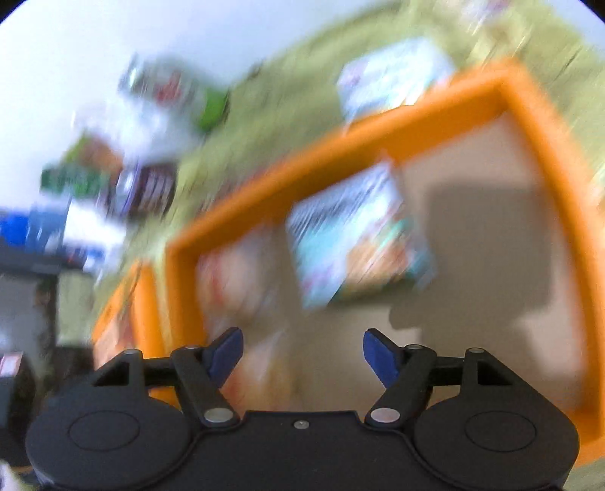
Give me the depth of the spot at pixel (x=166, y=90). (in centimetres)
I'd say 28.7 centimeters.
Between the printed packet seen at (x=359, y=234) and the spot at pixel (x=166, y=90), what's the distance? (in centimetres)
That's roughly 31.6 centimeters.
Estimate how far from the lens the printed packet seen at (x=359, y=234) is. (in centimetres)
That's 18.9 centimeters.
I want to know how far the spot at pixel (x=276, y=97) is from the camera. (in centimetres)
About 31.0 centimeters from the camera.
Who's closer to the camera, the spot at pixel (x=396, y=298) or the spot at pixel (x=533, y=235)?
The spot at pixel (x=533, y=235) sits closer.
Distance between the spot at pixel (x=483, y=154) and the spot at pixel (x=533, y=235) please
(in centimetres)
approx 6.9 centimeters
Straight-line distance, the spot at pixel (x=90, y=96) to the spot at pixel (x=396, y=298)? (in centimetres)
It comes to 51.2 centimeters.
